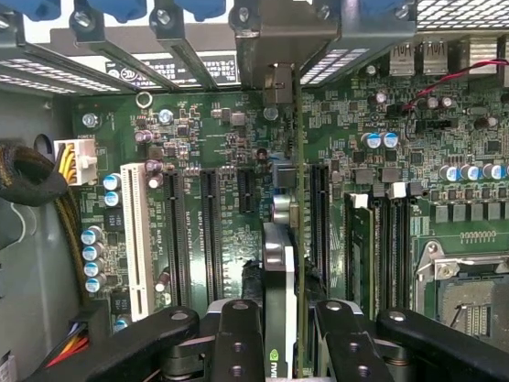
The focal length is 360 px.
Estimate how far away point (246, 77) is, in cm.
16.5
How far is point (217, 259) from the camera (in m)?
0.208
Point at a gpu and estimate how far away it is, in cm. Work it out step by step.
Location: (280, 309)
Edges: (264, 300), (296, 299)
Size in pixels = √((296 − 264)² + (300 − 299)²) = 32 px
Physical size ≈ 1.1 cm
Distance = focal length × physical size / size in pixels = 360 × 1.1 / 32 = 12.4 cm
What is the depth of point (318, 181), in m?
0.203
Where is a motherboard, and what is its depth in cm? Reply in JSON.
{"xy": [218, 180], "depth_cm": 20.3}
